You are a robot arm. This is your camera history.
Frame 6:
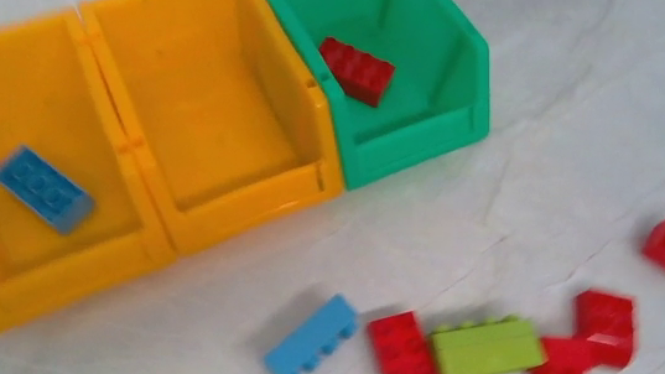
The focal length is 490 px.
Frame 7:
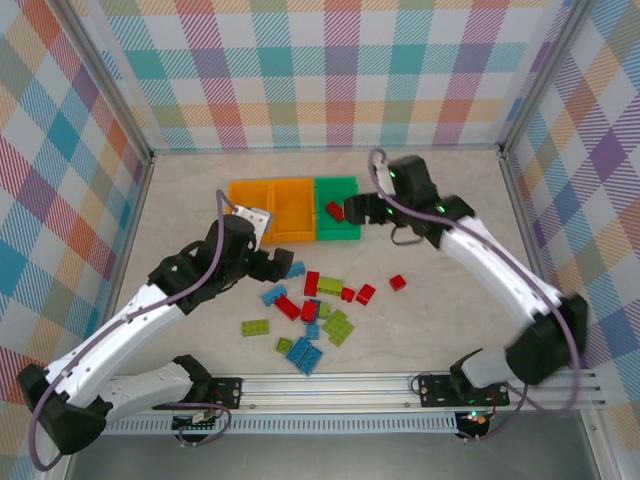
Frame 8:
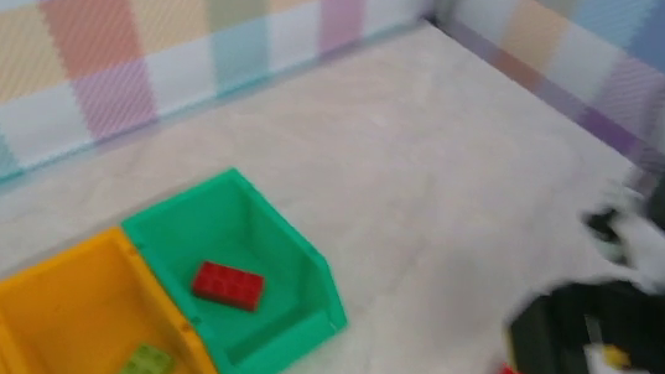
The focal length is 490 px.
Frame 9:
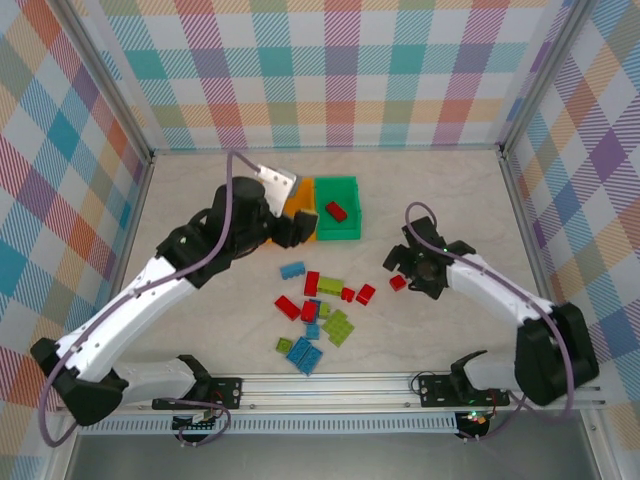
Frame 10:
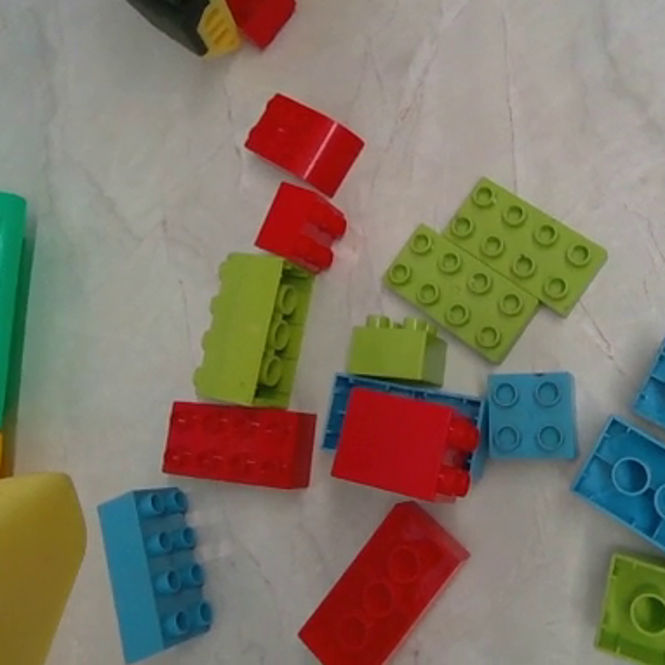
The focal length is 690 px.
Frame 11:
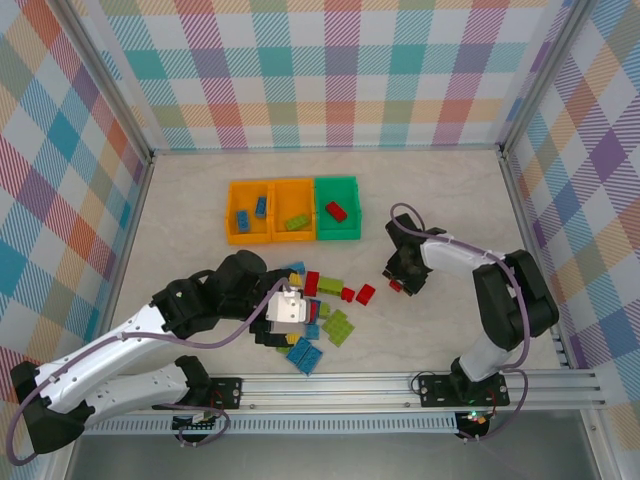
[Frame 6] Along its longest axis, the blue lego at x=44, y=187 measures 7 centimetres.
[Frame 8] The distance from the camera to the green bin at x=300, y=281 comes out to 45 centimetres.
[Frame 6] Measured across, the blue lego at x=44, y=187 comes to 3 centimetres.
